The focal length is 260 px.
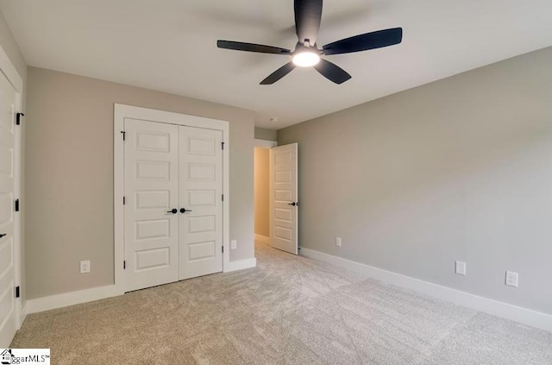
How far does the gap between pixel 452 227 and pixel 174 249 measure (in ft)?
10.9

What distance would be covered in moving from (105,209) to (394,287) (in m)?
3.56

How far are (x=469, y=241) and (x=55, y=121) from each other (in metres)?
4.51

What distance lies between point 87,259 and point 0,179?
1327 millimetres

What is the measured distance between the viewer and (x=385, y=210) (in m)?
3.48

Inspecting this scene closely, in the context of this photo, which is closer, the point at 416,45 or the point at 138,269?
the point at 416,45

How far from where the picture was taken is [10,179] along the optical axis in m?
2.04

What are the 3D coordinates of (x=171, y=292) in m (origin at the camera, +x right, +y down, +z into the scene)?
(-1.22, 1.29, 2.99)

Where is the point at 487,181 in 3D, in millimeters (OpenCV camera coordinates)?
(2132, -9, 2578)

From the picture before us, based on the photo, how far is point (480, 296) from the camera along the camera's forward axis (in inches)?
103

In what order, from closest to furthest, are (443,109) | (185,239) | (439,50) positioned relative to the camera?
(439,50)
(443,109)
(185,239)

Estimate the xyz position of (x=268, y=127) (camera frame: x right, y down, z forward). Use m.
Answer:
(-0.15, -1.12, 5.19)

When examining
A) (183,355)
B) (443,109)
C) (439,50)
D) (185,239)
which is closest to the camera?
(183,355)

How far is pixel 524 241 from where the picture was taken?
236 cm

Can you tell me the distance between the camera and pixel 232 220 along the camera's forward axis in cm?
384

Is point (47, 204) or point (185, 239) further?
point (185, 239)

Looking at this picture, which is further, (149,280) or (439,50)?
(149,280)

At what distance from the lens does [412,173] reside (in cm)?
319

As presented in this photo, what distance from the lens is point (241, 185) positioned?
3.92 m

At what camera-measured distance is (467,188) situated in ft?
8.91

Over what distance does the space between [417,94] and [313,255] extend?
293cm

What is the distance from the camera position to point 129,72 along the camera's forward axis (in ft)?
8.90

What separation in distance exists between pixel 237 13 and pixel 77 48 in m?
1.55
